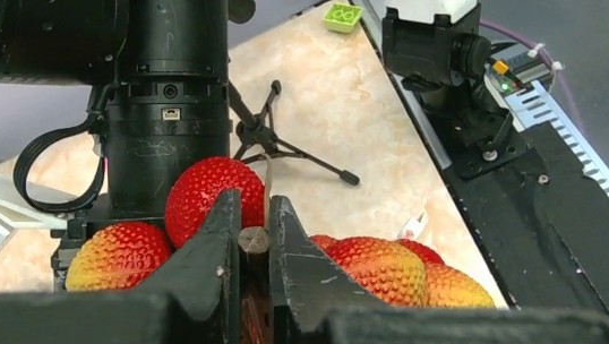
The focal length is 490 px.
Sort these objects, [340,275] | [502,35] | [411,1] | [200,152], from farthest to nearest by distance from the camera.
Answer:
1. [502,35]
2. [411,1]
3. [200,152]
4. [340,275]

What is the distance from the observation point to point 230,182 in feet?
0.49

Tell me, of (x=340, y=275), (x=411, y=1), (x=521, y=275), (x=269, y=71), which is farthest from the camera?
(x=269, y=71)

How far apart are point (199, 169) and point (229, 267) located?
0.213 ft

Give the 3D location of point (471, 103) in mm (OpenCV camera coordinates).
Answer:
(172, -72, 525)

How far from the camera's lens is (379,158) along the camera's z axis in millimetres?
561

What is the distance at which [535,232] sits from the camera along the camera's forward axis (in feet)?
1.53

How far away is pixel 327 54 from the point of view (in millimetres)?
664

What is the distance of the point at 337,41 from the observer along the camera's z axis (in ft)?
2.19

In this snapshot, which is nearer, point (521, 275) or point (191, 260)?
point (191, 260)

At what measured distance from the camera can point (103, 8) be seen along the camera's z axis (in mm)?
167

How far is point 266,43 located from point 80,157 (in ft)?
1.11

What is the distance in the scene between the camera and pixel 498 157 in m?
0.51

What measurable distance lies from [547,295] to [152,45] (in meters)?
0.40

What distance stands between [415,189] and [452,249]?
0.07 m

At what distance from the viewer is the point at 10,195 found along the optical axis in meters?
0.20

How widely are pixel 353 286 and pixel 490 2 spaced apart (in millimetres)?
615

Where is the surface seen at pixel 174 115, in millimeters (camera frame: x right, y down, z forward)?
(-53, -23, 196)

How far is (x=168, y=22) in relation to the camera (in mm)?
190

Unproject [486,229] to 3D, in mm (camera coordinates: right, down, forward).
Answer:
(170, 53, 484)

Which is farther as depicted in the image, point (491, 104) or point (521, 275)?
point (491, 104)

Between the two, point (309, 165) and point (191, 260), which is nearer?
point (191, 260)
